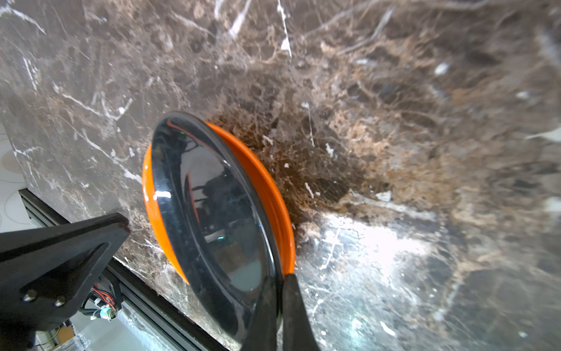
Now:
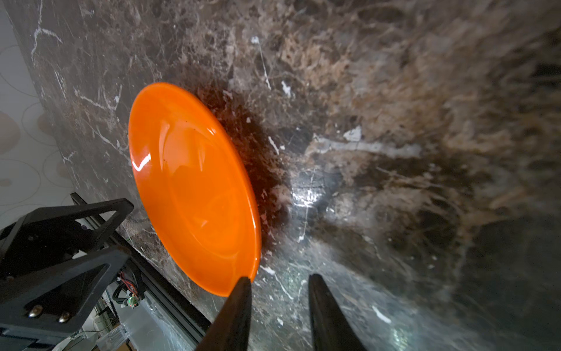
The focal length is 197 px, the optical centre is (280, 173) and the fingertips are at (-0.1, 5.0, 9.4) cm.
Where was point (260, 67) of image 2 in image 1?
[306, 127]
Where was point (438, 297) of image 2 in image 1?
[434, 317]
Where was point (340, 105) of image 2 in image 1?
[376, 173]
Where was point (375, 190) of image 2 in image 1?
[396, 238]
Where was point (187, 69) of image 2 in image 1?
[224, 107]
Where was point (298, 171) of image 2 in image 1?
[330, 214]
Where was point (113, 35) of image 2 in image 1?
[129, 50]
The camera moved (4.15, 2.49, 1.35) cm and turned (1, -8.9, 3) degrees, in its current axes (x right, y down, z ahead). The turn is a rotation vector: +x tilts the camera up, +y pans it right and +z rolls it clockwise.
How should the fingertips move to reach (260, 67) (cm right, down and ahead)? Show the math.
Match in image 1: (306, 127)
Lens distortion: small
Without the rotation = (306, 127) rotated by (-1, 8.9, -3) degrees = (335, 127)
Shift in x = 335 - 260 = 75 px
Pixels from centre = 335 - 280 = 55 px
Depth = (focal length · move right - pixels from centre · move ahead) / shift = (197 · 4.15 - 55 · 1.35) / 75 = (817.55 - 74.25) / 75 = 743.3 / 75 = 9.9 cm
Right of the camera ≈ -1.0 cm
Down from the camera ≈ -5.0 cm
From the fingertips = (right, down, depth) - fingertips = (-1.0, -5.0, 9.9) - (-0.1, 5.0, 9.4) = (-0.9, -10.0, 0.5) cm
Would closing now pinch that exact spot? no
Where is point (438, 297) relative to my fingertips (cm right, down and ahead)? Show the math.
Match in image 1: (434, 317)
Lens distortion: small
Without the rotation = (434, 317) rotated by (-1, 8.9, -3) degrees = (503, 335)
Shift in x = 503 - 438 = 65 px
Pixels from centre = 503 - 280 = 223 px
Depth = (focal length · move right - pixels from centre · move ahead) / shift = (197 · 4.15 - 223 · 1.35) / 65 = (817.55 - 301.05) / 65 = 516.5 / 65 = 7.9 cm
Right of the camera ≈ 6.4 cm
Down from the camera ≈ 4.7 cm
From the fingertips = (right, down, depth) - fingertips = (6.4, 4.7, 7.9) - (-0.1, 5.0, 9.4) = (6.5, -0.3, -1.5) cm
Would closing now pinch that exact spot? no
